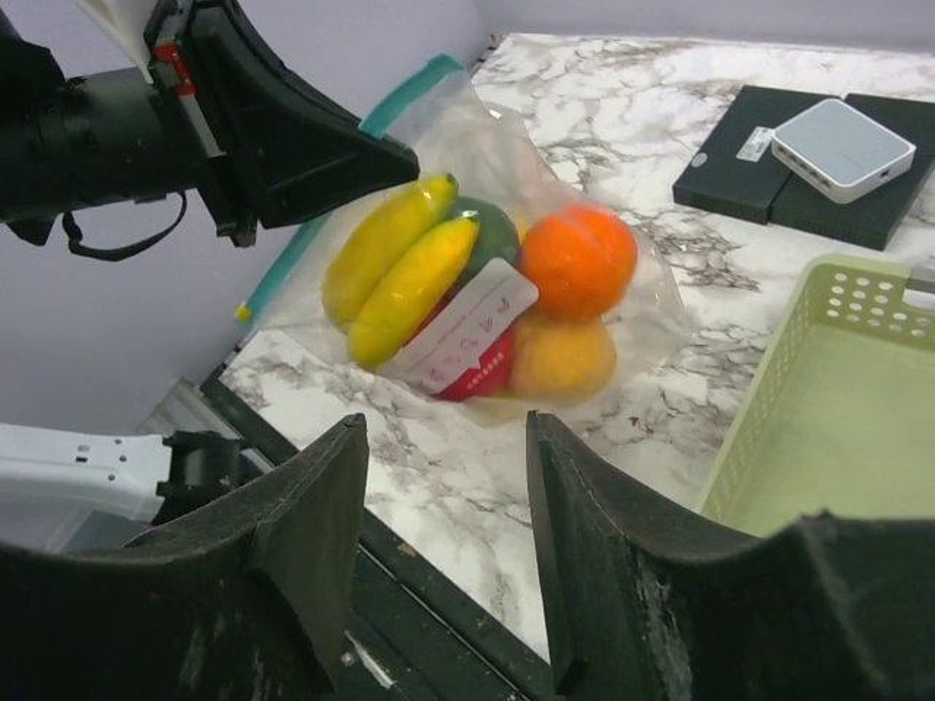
the banana located at column 420, row 205 measured width: 1.1 inches.
the dark green fruit located at column 498, row 240 camera distance: 13.0 inches.
required jaw opening for the food located at column 579, row 254: 2.6 inches.
